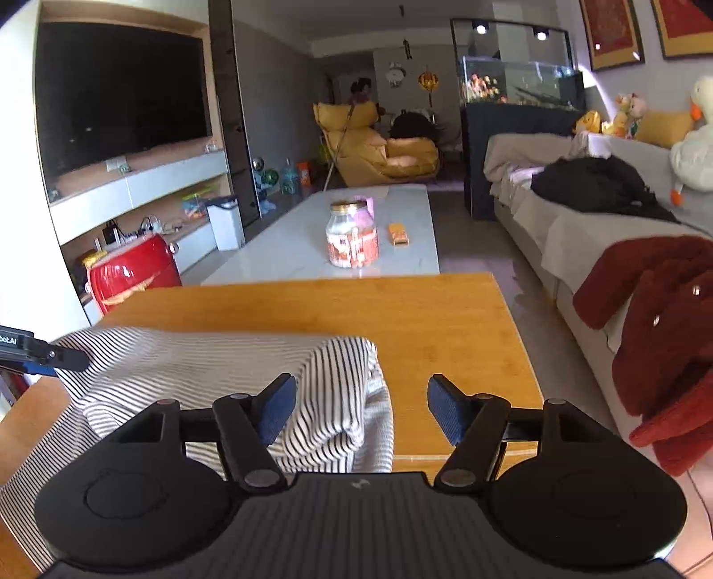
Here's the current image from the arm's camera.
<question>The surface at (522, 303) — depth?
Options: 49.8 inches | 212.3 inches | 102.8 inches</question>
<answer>49.8 inches</answer>
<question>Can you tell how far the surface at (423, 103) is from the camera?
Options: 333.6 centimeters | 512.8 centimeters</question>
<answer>512.8 centimeters</answer>
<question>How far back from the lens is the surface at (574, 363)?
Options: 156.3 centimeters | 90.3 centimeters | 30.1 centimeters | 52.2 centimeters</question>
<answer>90.3 centimeters</answer>
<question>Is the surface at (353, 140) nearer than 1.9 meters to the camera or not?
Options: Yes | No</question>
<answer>No</answer>
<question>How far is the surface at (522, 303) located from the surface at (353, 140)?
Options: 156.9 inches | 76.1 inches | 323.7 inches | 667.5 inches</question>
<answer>76.1 inches</answer>
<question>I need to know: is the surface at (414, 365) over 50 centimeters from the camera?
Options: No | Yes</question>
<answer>No</answer>
